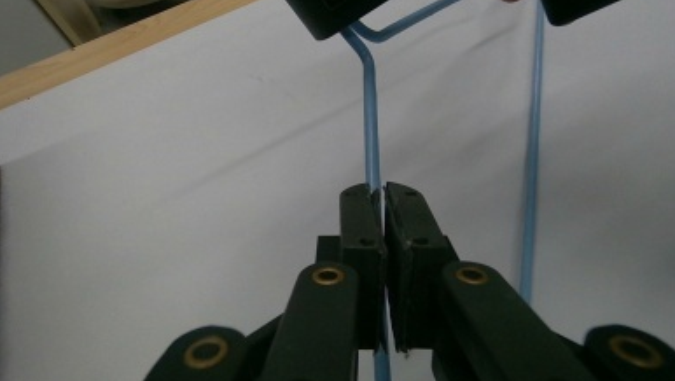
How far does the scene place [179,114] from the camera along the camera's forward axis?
24.6cm

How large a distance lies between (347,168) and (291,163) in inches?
1.24

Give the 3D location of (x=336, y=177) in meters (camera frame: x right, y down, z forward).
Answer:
(0.000, -0.007, 0.197)

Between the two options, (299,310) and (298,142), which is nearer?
(299,310)

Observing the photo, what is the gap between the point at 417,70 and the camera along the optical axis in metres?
0.236

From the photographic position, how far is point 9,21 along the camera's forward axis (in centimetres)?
103.8

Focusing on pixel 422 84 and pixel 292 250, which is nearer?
pixel 292 250

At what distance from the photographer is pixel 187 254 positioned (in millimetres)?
183

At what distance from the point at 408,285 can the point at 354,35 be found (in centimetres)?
10.0

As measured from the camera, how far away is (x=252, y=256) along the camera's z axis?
177mm

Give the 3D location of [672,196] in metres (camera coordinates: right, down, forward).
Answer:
(0.146, 0.003, 0.163)

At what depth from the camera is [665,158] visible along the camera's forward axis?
0.175 metres

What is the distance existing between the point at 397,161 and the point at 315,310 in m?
0.144

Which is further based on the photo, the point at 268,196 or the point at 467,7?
the point at 467,7

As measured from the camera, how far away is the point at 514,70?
223 mm

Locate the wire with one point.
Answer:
(369,116)

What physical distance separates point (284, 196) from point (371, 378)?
0.097 meters

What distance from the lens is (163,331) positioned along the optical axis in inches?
6.40
